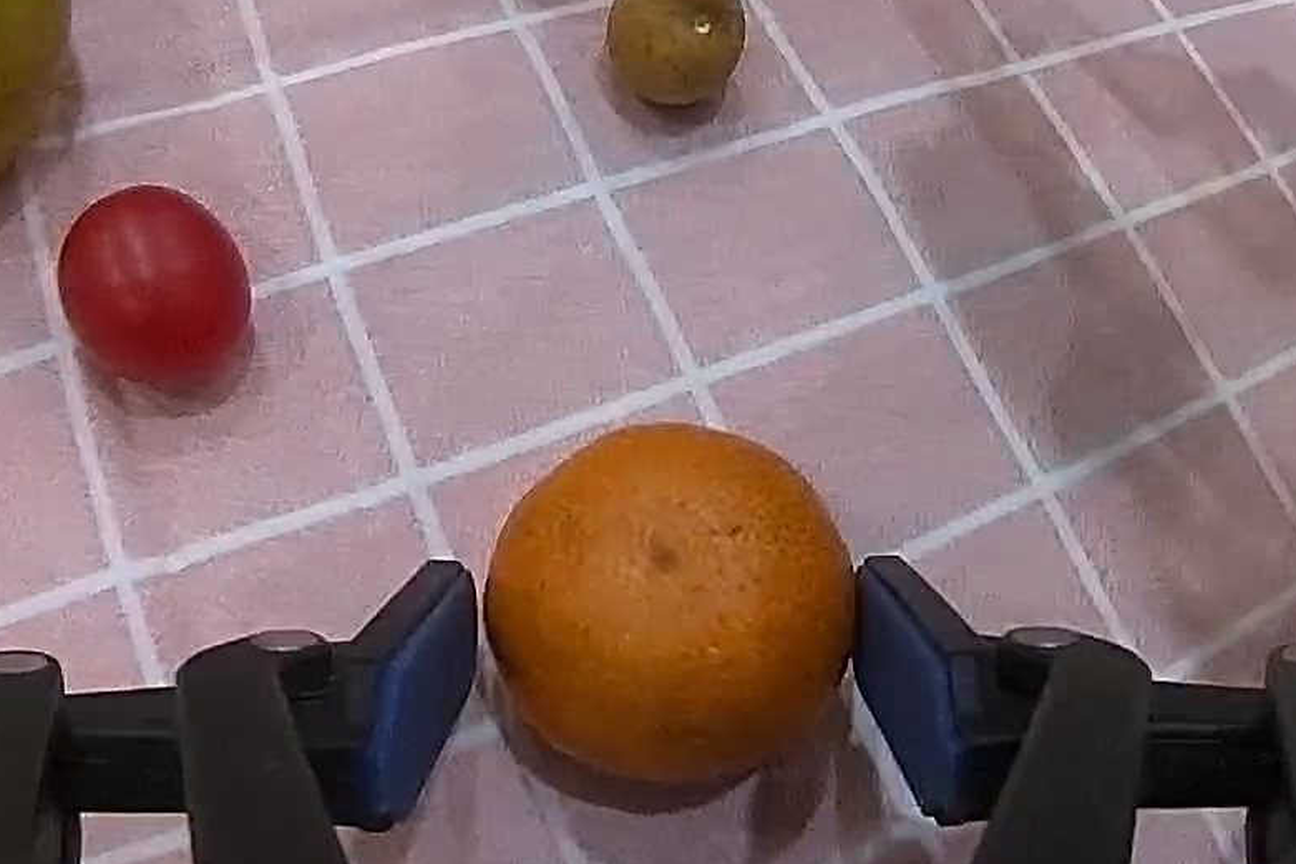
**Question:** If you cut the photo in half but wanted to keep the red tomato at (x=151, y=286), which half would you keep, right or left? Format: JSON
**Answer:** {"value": "left"}

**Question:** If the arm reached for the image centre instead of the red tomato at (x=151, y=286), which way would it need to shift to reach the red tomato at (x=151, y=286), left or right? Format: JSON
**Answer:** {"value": "left"}

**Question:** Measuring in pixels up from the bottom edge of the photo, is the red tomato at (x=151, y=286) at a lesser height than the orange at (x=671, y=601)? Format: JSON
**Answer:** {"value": "no"}

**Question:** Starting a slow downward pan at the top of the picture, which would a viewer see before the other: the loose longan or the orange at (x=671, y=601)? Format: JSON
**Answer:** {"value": "the loose longan"}

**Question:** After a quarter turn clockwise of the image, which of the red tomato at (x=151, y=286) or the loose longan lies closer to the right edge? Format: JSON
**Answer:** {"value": "the loose longan"}

